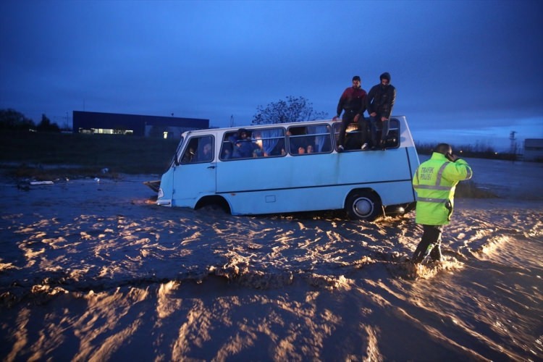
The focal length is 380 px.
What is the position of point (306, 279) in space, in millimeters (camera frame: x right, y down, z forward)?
(449, 1263, 4875)

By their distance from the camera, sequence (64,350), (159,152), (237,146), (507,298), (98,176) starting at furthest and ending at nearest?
(159,152), (98,176), (237,146), (507,298), (64,350)

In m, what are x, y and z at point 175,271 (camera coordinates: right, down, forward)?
(-1.23, 1.17, 4.90)

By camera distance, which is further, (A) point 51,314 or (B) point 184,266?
(B) point 184,266

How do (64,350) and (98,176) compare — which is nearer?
(64,350)

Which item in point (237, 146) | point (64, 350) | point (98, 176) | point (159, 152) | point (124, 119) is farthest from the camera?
point (124, 119)

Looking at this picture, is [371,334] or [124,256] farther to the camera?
[124,256]

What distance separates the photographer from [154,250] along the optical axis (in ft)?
19.2

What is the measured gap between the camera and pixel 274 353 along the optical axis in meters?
3.38

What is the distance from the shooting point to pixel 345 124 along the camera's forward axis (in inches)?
347

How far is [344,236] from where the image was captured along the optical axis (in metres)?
7.57

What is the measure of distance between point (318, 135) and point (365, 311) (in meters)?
5.49

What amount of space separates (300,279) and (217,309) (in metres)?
1.25

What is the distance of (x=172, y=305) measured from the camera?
161 inches

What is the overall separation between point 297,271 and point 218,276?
1.10 meters

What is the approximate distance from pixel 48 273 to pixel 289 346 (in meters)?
3.07

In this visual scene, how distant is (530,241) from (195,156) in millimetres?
7625

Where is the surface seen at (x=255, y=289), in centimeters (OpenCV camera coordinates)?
(-19, 132, 461)

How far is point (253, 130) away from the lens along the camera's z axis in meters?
9.20

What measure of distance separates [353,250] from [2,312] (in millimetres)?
4865

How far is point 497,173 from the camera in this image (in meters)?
28.2

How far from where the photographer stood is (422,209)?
18.6 feet

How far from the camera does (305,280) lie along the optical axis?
4.87m
